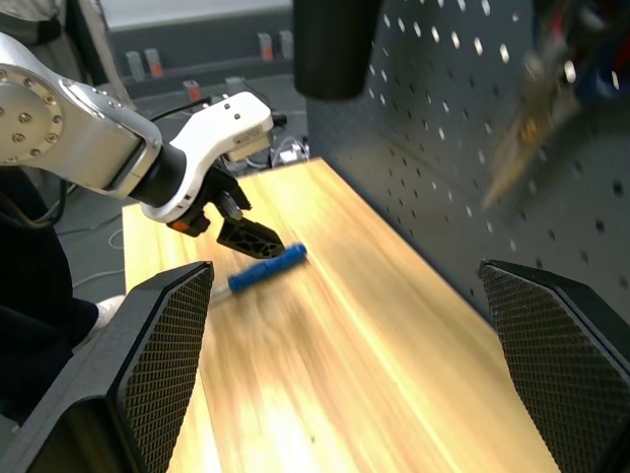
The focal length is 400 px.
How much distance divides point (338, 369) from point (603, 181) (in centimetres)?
21.2

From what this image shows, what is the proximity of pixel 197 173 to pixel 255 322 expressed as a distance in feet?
0.459

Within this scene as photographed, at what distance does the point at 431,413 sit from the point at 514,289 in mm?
220

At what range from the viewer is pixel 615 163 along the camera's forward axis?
19.4 centimetres

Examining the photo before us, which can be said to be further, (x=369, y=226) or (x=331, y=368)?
(x=369, y=226)

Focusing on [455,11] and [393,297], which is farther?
[393,297]

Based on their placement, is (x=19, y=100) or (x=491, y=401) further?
(x=491, y=401)

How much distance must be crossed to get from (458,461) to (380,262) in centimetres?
19.2

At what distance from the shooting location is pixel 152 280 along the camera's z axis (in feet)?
0.275

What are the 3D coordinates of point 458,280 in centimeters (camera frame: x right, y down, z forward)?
(13.0, 4.0, 36.2)

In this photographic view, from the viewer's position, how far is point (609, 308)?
2.82 inches

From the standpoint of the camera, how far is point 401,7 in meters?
0.312

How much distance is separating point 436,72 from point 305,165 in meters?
0.299

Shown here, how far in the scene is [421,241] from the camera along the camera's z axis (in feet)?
1.330

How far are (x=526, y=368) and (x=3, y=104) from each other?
0.253 meters

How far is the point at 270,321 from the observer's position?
351 mm

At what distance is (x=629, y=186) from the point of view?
7.58 inches

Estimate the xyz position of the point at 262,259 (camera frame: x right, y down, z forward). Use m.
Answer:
(-0.056, 0.024, 0.422)

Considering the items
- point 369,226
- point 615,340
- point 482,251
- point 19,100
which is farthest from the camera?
point 369,226

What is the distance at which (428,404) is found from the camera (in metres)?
0.281

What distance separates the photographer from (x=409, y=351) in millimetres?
316

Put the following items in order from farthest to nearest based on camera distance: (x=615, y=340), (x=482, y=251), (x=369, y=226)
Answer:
(x=369, y=226) → (x=482, y=251) → (x=615, y=340)

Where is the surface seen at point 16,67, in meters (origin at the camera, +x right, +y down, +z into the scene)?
(-0.151, -0.085, 0.195)
